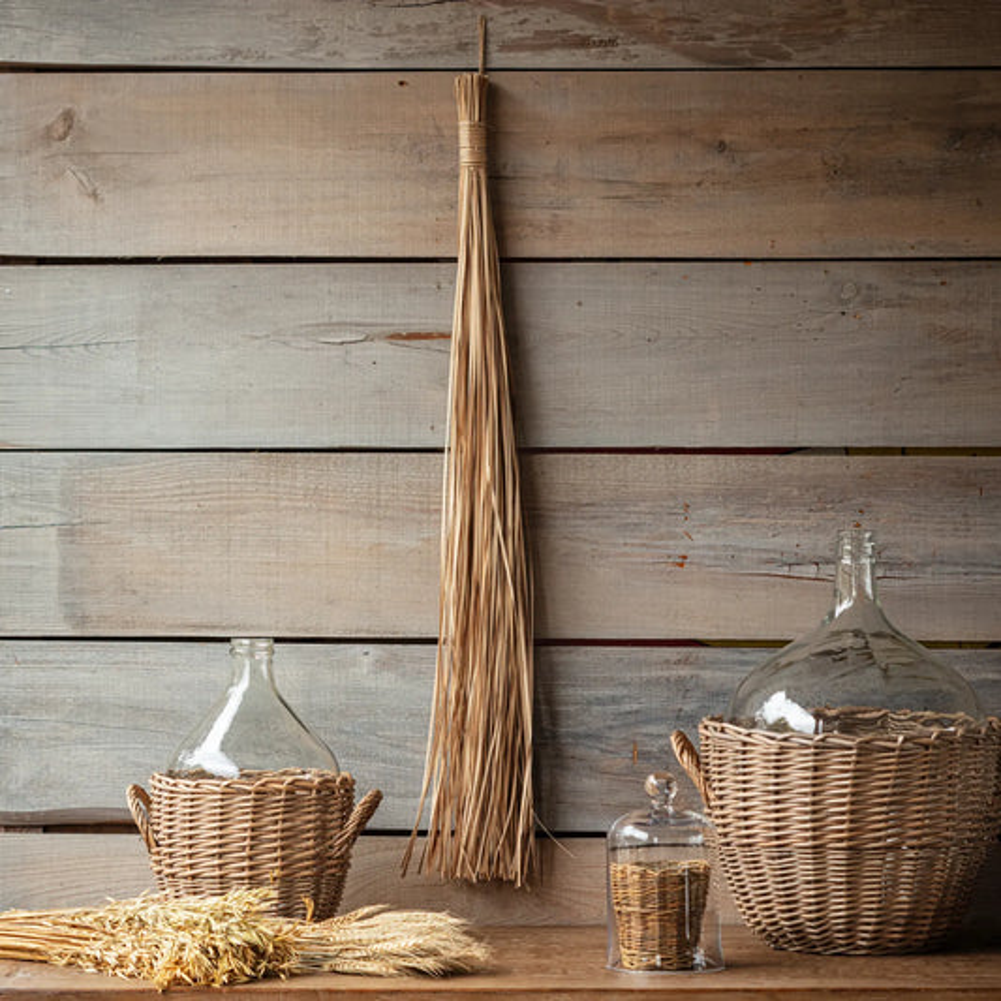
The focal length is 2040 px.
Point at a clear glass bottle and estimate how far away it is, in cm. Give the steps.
Pixel: (851, 665)
Edges: (737, 690), (928, 652)
Size in the image = sqrt((928 - 737)^2 + (690 - 652)^2) = 195 px
Actual size ≈ 21.8 cm
Distance = focal length * actual size / size in the image = 2040 * 21.8 / 195 = 228.1 cm
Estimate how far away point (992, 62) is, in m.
2.52
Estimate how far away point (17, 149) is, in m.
2.54
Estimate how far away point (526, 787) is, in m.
2.44
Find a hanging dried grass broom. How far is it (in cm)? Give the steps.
Pixel: (479, 575)
Edges: (479, 34), (479, 876)
Size in the image = 876 - 34 = 842 px
Actual size ≈ 101.2 cm
Distance = focal length * actual size / size in the image = 2040 * 101.2 / 842 = 245.2 cm
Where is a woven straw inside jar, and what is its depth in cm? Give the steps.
Pixel: (660, 911)
Edges: (652, 968), (665, 862)
Size in the image = sqrt((665 - 652)^2 + (968 - 862)^2) = 107 px
Actual size ≈ 11.3 cm
Distance = focal length * actual size / size in the image = 2040 * 11.3 / 107 = 215.4 cm
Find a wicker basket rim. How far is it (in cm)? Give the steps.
Pixel: (861, 740)
Edges: (699, 729), (1000, 733)
Size in the image = sqrt((1000 - 699)^2 + (733 - 729)^2) = 301 px
Actual size ≈ 32.1 cm
Distance = focal length * actual size / size in the image = 2040 * 32.1 / 301 = 217.6 cm
